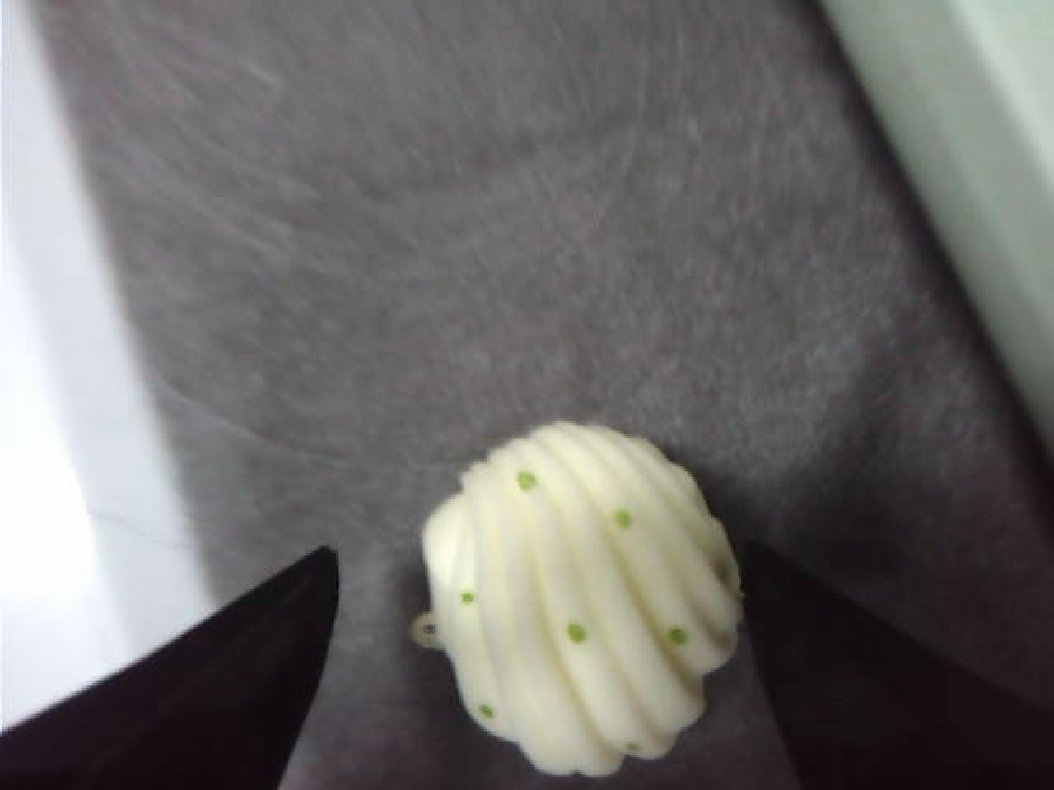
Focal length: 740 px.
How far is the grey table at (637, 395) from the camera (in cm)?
15.0
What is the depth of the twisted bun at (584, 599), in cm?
11.7
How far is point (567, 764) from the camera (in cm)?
10.8
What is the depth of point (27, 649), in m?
0.14
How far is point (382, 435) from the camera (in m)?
0.15
